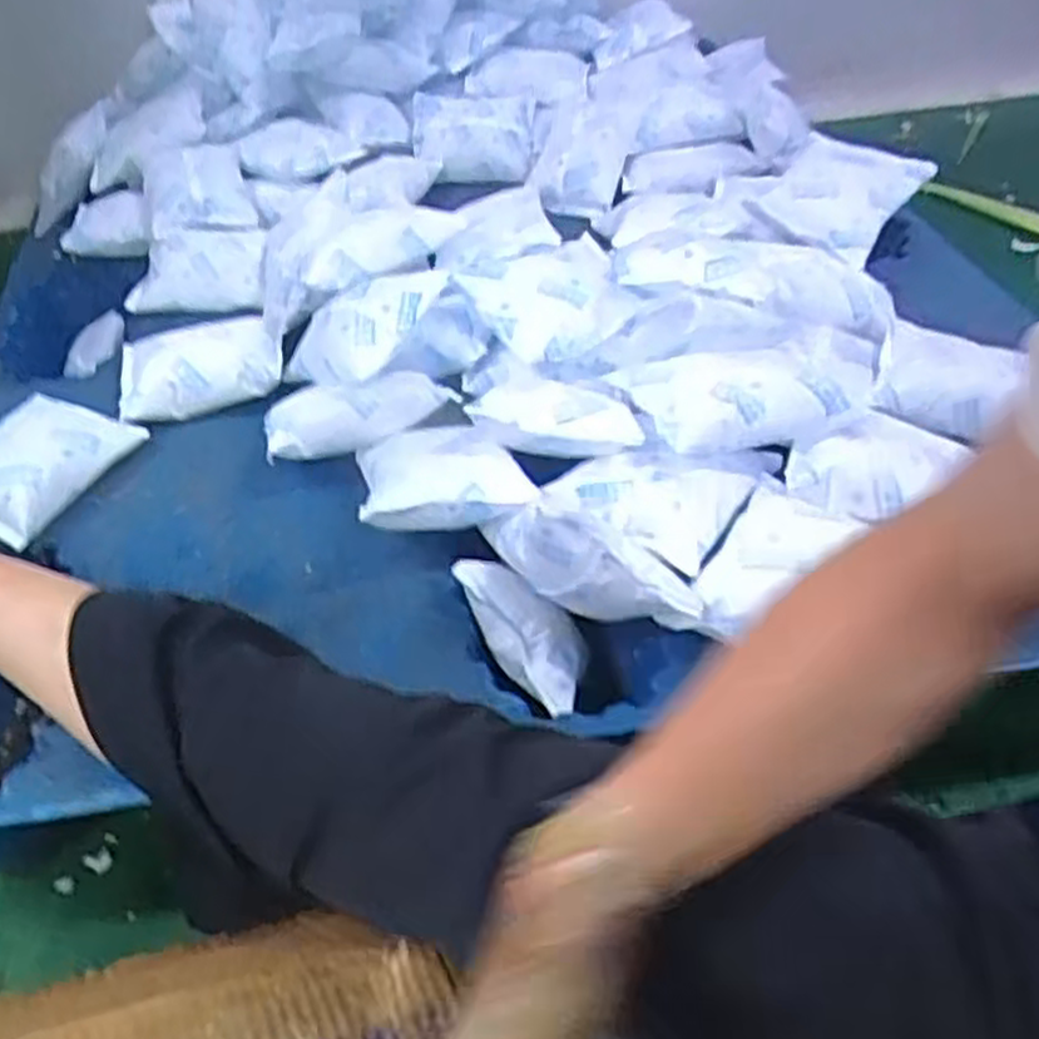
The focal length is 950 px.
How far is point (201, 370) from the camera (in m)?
0.85
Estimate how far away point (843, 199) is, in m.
0.89
